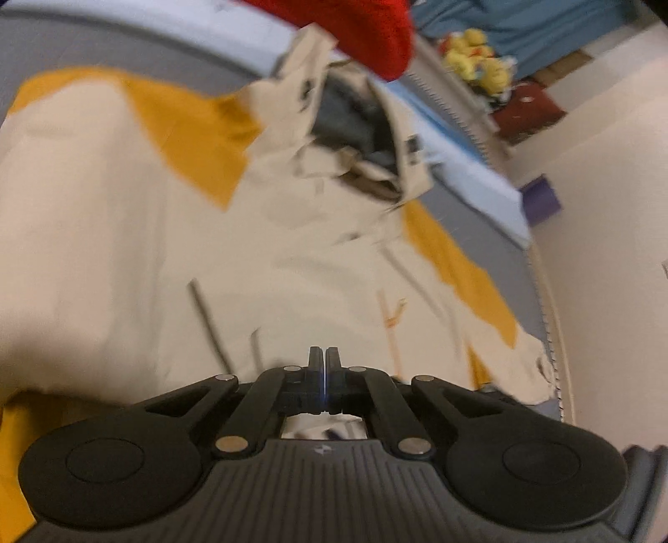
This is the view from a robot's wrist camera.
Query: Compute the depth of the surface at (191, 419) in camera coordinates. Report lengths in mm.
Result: 66 mm
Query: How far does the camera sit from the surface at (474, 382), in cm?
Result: 40.6 cm
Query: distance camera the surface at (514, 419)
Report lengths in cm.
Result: 6.3 cm
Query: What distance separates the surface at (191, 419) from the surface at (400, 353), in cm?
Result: 28.1 cm
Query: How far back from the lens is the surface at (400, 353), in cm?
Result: 32.0 cm
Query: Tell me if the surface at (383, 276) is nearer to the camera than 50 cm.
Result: yes
